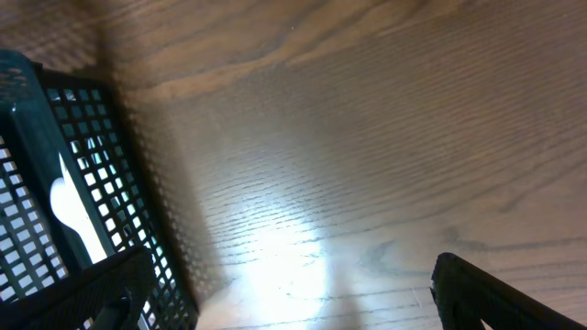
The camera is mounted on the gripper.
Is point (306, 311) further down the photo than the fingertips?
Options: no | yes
yes
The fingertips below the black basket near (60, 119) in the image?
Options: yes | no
yes
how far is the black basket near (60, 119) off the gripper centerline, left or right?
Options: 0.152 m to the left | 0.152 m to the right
0.152 m to the left
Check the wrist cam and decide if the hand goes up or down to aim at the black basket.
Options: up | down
up
